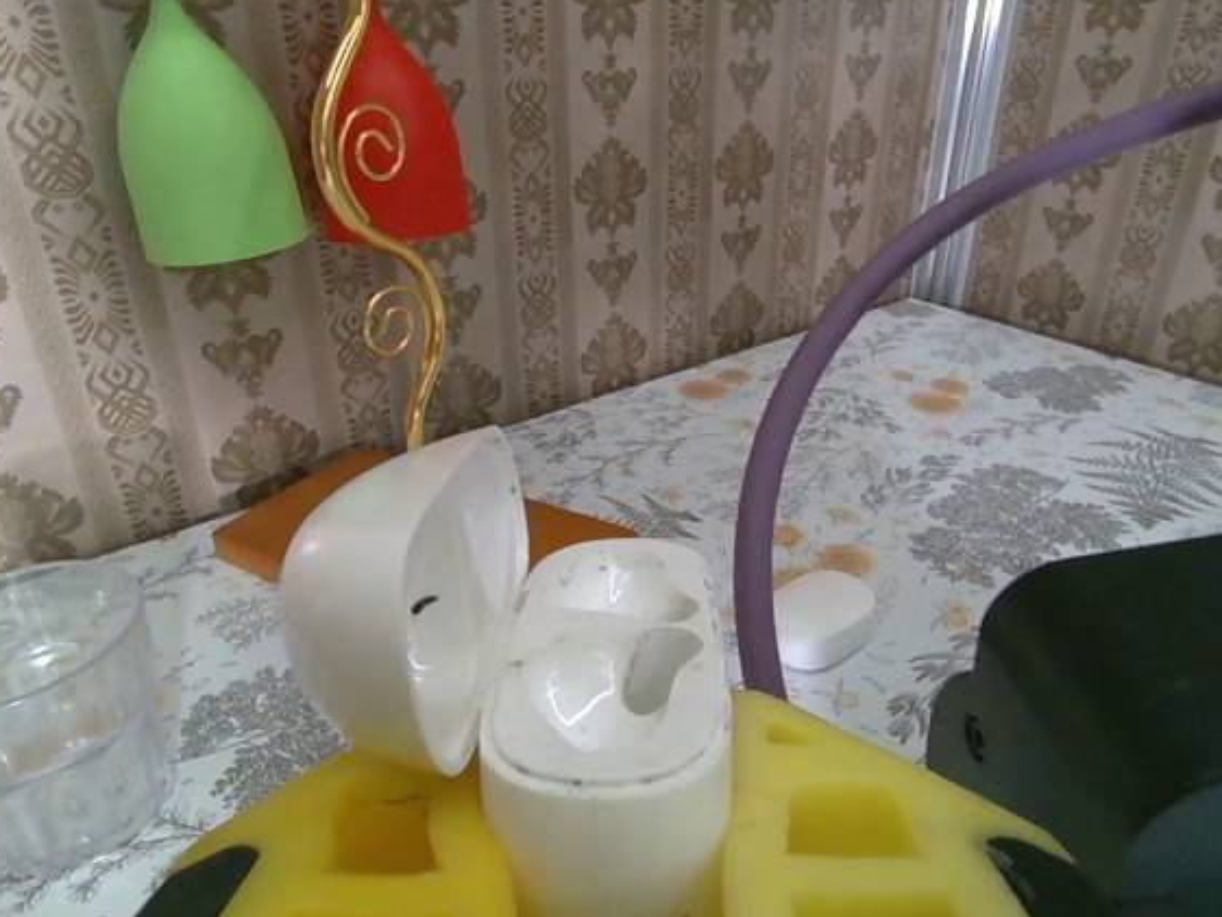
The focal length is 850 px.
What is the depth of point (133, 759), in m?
0.31
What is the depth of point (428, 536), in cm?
6.6
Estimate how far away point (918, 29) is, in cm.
78.3
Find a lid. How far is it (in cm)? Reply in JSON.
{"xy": [404, 573], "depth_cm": 6.1}
